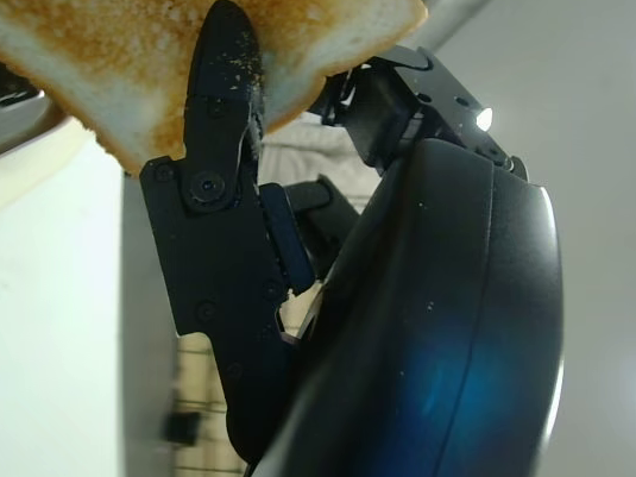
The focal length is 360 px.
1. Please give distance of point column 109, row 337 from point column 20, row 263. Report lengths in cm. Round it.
That's roughly 24 cm.
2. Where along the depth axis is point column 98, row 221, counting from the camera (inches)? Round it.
The depth is 17 in.
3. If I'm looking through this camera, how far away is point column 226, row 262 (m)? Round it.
0.07 m from the camera.
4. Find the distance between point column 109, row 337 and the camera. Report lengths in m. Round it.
It's about 0.52 m away.
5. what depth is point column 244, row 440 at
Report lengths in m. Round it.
About 0.07 m from the camera.
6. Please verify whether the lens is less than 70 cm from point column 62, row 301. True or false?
true
